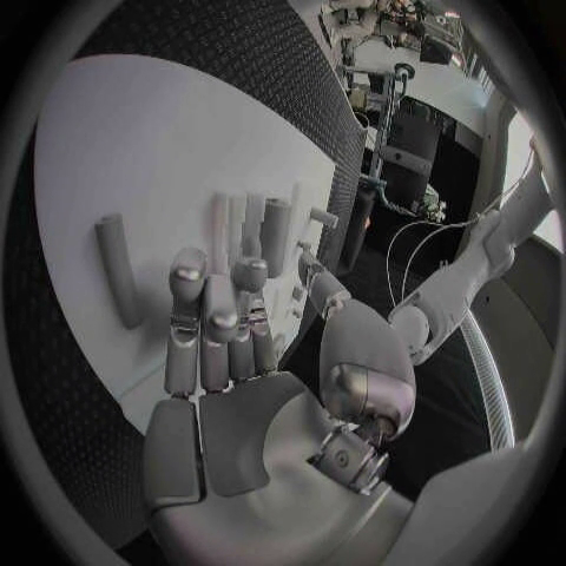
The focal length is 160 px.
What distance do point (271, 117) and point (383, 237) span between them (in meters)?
2.73

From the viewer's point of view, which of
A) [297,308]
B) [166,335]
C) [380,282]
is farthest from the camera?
[380,282]

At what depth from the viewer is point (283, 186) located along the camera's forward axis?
0.17m

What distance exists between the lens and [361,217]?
54.79 inches

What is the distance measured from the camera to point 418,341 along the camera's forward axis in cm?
22.1

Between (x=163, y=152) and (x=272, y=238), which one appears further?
(x=272, y=238)

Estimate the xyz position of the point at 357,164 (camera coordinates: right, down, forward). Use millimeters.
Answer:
(279, -332, 461)

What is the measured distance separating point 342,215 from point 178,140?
511mm

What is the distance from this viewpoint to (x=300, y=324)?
1.471 ft

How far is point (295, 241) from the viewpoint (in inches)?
8.86

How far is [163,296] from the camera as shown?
3.69 inches

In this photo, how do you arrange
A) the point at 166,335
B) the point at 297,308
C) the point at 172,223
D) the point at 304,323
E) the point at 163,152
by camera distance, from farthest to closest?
the point at 304,323, the point at 297,308, the point at 166,335, the point at 172,223, the point at 163,152

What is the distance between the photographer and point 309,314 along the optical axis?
21.32 inches

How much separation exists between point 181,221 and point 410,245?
289.8 centimetres

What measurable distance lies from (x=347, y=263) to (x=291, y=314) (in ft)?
4.72

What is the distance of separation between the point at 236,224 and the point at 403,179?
3.976 feet

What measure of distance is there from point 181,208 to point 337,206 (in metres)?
0.41

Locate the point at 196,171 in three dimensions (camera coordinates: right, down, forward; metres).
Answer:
(-0.052, -0.057, 0.085)

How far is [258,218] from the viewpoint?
150 millimetres

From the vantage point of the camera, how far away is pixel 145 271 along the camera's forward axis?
78mm

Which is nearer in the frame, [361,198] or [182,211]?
[182,211]

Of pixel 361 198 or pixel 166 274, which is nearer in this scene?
pixel 166 274

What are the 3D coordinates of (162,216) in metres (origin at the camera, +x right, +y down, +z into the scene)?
(-0.069, -0.032, 0.077)
